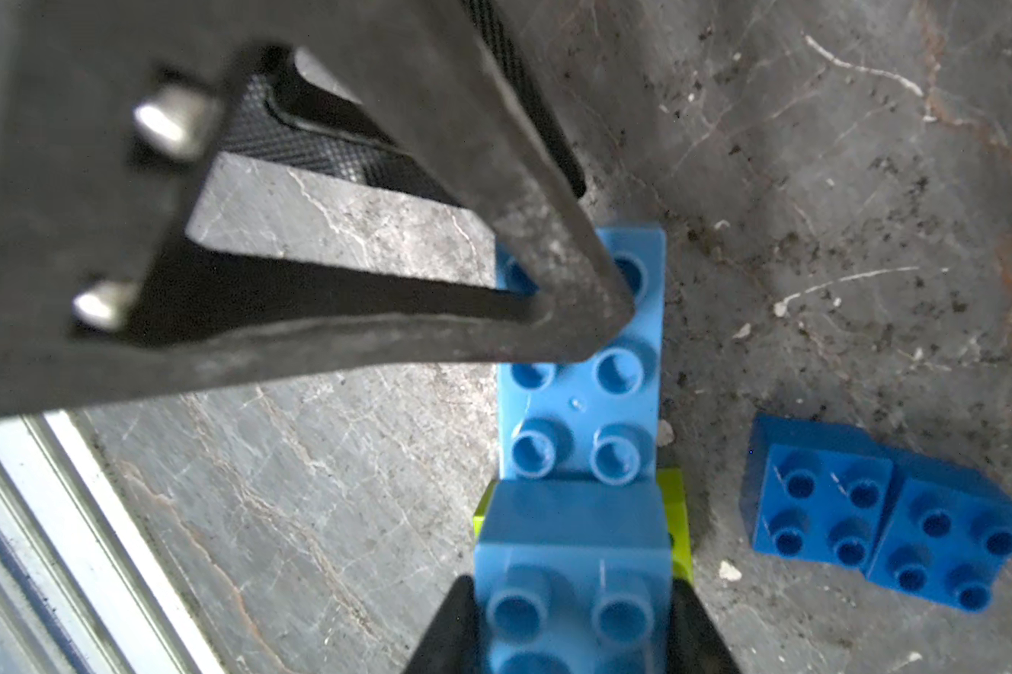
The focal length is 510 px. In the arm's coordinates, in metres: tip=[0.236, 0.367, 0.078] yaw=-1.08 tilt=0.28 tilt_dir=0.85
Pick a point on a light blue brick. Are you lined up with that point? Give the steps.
Light blue brick: pixel (571, 635)
Where the gripper would land: (585, 602)
Error right in the picture ≈ -0.002 m
Error up in the picture ≈ 0.003 m
Picture right, in the arm's axes = (cos(yaw), sin(yaw)) = (cos(-1.08), sin(-1.08)) = (0.471, -0.882)
Picture up, in the arm's axes = (-sin(yaw), cos(yaw)) = (0.882, 0.471)
Move = error right × picture right + error up × picture up = -0.002 × (0.471, -0.882) + 0.003 × (0.882, 0.471) = (0.002, 0.003) m
New position = tip + move = (0.236, 0.367) + (0.002, 0.003) = (0.238, 0.370) m
Distance to move = √(0.002² + 0.003²) = 0.004 m
Lined up (within 0.02 m)? 0.004 < 0.02, so yes
